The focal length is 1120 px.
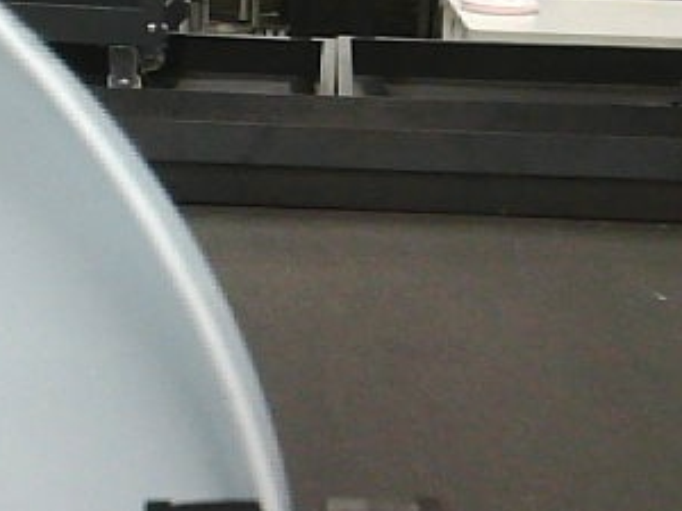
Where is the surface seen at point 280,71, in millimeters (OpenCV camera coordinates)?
(-100, -304, 1852)

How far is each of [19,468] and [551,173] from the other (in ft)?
3.005

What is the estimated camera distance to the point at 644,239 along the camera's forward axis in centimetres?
101.2

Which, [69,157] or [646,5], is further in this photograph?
[646,5]

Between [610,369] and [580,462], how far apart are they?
131 mm

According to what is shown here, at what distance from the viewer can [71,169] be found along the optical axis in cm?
12.4

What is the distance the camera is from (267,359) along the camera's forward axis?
751 mm

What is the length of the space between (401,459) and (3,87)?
54.4 cm

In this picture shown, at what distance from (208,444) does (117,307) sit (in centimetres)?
2.0

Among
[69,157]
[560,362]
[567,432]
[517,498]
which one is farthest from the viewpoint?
[560,362]

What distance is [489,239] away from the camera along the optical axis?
3.244 ft

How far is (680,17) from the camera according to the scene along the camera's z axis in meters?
2.442

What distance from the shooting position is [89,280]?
13.6 centimetres

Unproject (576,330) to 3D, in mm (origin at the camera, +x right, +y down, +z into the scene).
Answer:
(170, 55, 825)

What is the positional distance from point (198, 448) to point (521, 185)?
931 mm

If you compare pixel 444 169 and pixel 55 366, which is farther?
pixel 444 169

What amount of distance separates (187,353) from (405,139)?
911 millimetres

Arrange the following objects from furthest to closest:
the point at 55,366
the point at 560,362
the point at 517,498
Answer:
1. the point at 560,362
2. the point at 517,498
3. the point at 55,366

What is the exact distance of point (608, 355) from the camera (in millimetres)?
789

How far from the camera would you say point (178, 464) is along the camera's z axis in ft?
0.450

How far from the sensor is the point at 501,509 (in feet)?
1.988

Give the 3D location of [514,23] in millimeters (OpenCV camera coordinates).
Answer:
(339, -455, 2232)

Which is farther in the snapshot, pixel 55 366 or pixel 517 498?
pixel 517 498
